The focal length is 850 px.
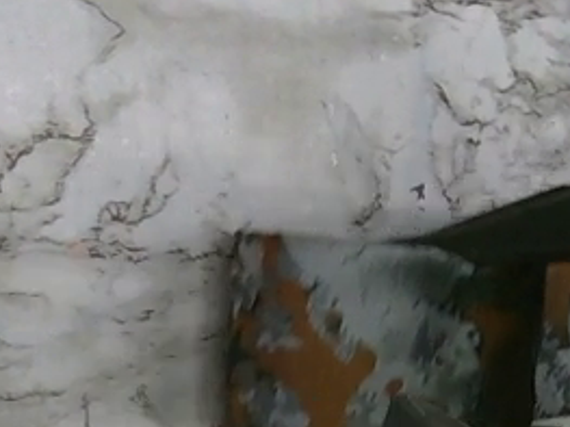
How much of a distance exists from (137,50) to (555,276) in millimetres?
132

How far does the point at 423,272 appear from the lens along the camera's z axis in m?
0.22

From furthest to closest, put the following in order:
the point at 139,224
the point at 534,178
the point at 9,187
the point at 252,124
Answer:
the point at 534,178 > the point at 252,124 > the point at 139,224 > the point at 9,187

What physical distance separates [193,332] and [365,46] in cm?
10.7

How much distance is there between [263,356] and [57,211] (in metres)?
0.06

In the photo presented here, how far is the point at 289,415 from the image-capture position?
0.21 meters

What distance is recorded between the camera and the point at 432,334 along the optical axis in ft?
0.72

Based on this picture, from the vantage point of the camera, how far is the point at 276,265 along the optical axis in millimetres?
214

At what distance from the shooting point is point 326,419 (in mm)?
211

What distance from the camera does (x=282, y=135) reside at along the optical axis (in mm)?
258

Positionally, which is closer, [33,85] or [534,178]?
[33,85]

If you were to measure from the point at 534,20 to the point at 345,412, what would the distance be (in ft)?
0.60

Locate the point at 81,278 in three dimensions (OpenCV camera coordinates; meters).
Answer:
(-0.053, 0.017, 0.217)

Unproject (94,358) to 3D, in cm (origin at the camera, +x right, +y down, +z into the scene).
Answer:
(-5.1, 3.8, 21.9)

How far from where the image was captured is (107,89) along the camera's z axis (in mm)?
223

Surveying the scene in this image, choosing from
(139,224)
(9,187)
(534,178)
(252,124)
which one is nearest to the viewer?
(9,187)

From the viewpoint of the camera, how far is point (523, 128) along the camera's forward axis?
32.7cm

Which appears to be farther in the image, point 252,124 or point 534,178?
point 534,178

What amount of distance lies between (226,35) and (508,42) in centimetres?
12.1

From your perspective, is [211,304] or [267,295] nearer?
[267,295]

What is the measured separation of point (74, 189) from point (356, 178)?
0.10 meters

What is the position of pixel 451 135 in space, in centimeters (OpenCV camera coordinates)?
(5.6, -2.6, 30.3)

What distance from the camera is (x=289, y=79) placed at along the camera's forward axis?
0.26 m
